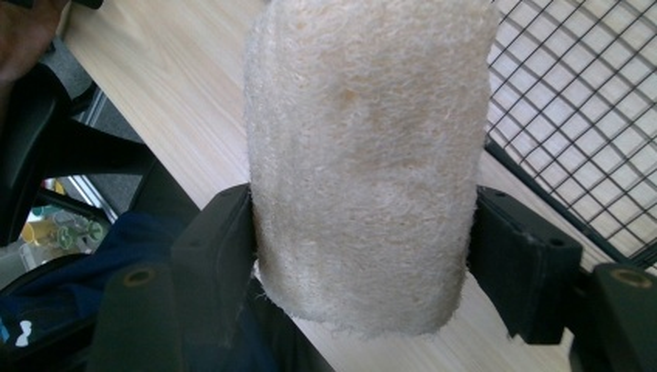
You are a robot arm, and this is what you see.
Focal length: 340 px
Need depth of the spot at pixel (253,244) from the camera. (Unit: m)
0.092 metres
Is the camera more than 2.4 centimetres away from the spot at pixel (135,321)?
Yes
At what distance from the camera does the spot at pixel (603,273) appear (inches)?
2.5 inches
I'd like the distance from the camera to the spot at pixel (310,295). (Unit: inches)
3.3 inches
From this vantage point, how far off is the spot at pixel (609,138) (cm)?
18.6 centimetres
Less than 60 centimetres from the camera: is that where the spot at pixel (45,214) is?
No
